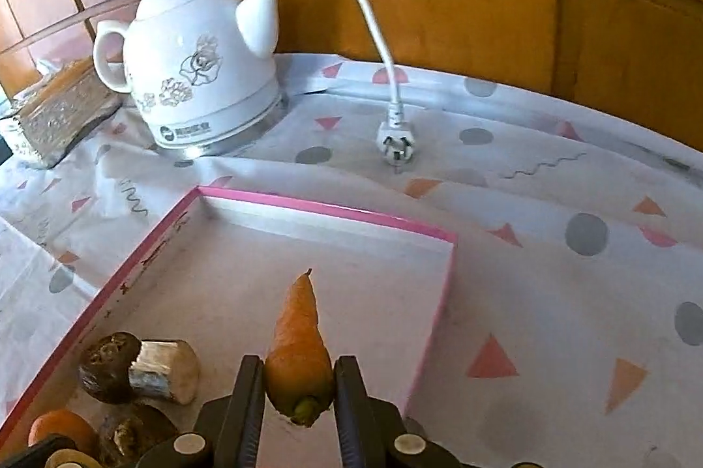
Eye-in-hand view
### If the image is covered over from the bottom upward, is the carrot located at x=297, y=368 hidden before the white flowered kettle located at x=195, y=68?
Yes.

### If you rotated this photo by 180 degrees, would the carrot located at x=297, y=368 be the lower of the two, compared with the white flowered kettle located at x=195, y=68?
No.

